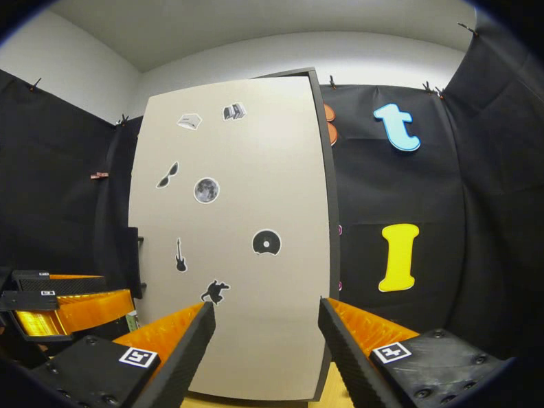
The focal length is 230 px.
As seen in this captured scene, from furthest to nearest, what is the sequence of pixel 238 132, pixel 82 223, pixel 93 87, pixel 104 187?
pixel 93 87
pixel 104 187
pixel 82 223
pixel 238 132

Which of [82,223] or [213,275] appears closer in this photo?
[213,275]

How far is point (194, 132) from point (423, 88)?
4.097ft

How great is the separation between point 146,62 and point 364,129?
2.334 metres

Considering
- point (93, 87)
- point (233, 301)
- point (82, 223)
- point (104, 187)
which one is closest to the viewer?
point (233, 301)

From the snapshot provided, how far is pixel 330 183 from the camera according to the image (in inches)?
13.16

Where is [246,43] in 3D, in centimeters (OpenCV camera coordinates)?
(-20.0, -164.6, 147.6)

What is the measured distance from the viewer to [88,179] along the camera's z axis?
3.089 ft

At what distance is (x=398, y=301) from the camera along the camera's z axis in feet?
2.347

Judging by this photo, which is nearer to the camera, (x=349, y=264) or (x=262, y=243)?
(x=262, y=243)

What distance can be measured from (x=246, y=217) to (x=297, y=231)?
0.087 m

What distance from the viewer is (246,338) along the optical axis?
0.325m

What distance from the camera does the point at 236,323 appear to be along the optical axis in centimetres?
33.3

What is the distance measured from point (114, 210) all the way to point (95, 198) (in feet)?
0.555

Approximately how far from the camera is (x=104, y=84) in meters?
1.288

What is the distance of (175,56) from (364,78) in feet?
6.174

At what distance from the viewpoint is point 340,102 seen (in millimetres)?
902

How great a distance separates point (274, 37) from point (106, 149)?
173.9 cm

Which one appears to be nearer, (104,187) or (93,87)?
(104,187)

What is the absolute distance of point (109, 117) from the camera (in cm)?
140.0

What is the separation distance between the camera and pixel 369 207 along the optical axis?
31.33 inches

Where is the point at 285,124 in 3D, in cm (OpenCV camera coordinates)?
(2.6, -16.5, 38.0)

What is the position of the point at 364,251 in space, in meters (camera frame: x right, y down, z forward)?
(0.356, 0.204, 0.773)
